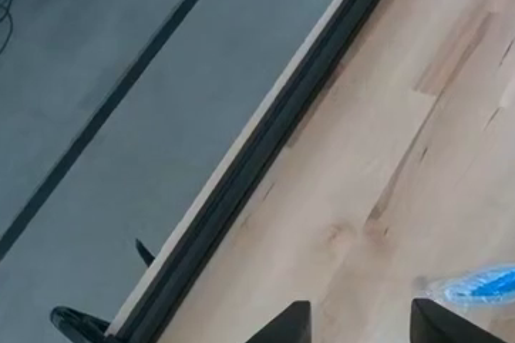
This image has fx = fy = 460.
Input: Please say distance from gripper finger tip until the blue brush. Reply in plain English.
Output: I'd put it at 6.2 cm.
